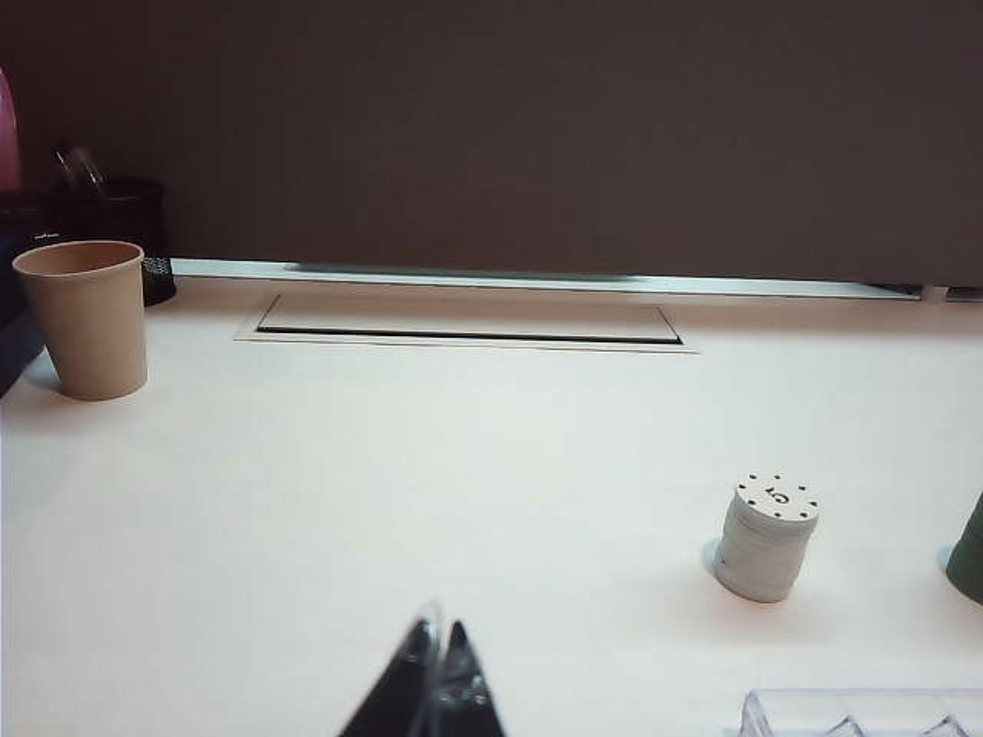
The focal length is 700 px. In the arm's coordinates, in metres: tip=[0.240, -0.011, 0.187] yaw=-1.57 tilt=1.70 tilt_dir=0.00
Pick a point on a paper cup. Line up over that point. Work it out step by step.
Paper cup: pixel (88, 318)
Where the gripper would land: below the image
Gap right in the image ≈ -0.261 m
Gap up in the image ≈ 0.353 m
Image right, in the arm's axes = (cos(yaw), sin(yaw)) = (cos(-1.57), sin(-1.57)) = (0.001, -1.000)
Image up, in the arm's axes = (-sin(yaw), cos(yaw)) = (1.000, 0.001)
Move = gap right × image right + gap up × image up = -0.261 × (0.001, -1.000) + 0.353 × (1.000, 0.001) = (0.353, 0.261) m
Target = tip + move = (0.240, -0.011) + (0.353, 0.261) = (0.593, 0.250) m
Length of the move = √(0.353² + 0.261²) = 0.439 m
Lined up already (within 0.02 m)? 0.439 ≥ 0.02, so no
